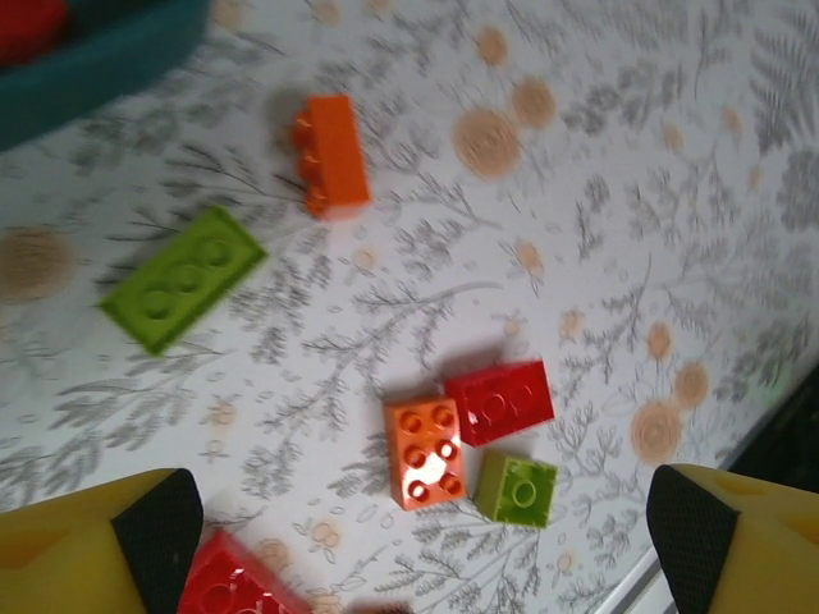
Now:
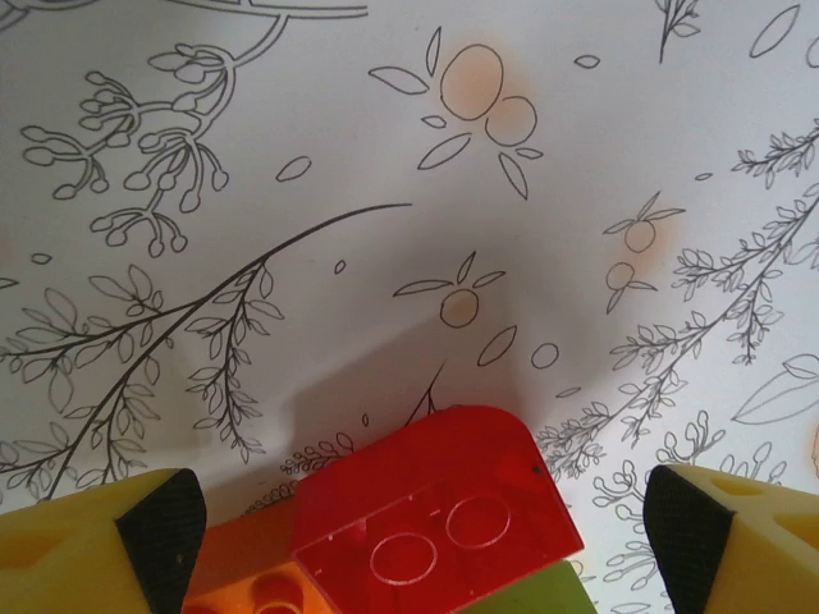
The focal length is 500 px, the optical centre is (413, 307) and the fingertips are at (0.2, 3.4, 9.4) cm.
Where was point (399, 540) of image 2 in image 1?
[493, 397]
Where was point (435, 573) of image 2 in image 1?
[503, 415]
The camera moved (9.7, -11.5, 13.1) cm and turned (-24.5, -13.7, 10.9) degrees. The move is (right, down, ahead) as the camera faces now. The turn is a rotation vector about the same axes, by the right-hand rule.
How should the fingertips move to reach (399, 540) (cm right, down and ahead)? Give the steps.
Same point in image 1: (493, 397)
Lens distortion: small
With the camera's turn undone = (493, 397) rotated by (24.5, 13.7, -10.9) degrees = (624, 147)
Parallax in y = 147 - 540 = -393 px
Pixels from centre = 147 - 307 = -160 px
Depth = (focal length × move down - pixels from centre × move ahead) / parallax = (500 × (-11.5) - (-160) × 13.1) / (-393) = (-5750 - (-2096)) / (-393) = -3654 / (-393) = 9.3 cm
Right of the camera = (x - centre x) × depth / focal length = (399 - 413) × 9.3 / 500 = -0.3 cm
Down from the camera = (y - centre y) × depth / focal length = (540 - 307) × 9.3 / 500 = 4.3 cm
From the fingertips = (right, down, depth) - fingertips = (-0.3, 4.3, 9.3) - (0.2, 3.4, 9.4) = (-0.5, 0.9, -0.1) cm
If I closed now, would that point be between the fingertips? yes
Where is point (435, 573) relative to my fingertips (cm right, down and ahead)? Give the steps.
Same point in image 1: (503, 415)
Lens distortion: small
With the camera's turn undone = (503, 415) rotated by (24.5, 13.7, -10.9) degrees = (637, 165)
Parallax in y = 165 - 573 = -408 px
Pixels from centre = 165 - 307 = -142 px
Depth = (focal length × move down - pixels from centre × move ahead) / parallax = (500 × (-11.5) - (-142) × 13.1) / (-408) = (-5750 - (-1860.2)) / (-408) = -3889.8 / (-408) = 9.5 cm
Right of the camera = (x - centre x) × depth / focal length = (435 - 413) × 9.5 / 500 = 0.4 cm
Down from the camera = (y - centre y) × depth / focal length = (573 - 307) × 9.5 / 500 = 5.1 cm
From the fingertips = (right, down, depth) - fingertips = (0.4, 5.1, 9.5) - (0.2, 3.4, 9.4) = (0.2, 1.7, 0.1) cm
If I closed now, would that point be between the fingertips? maybe
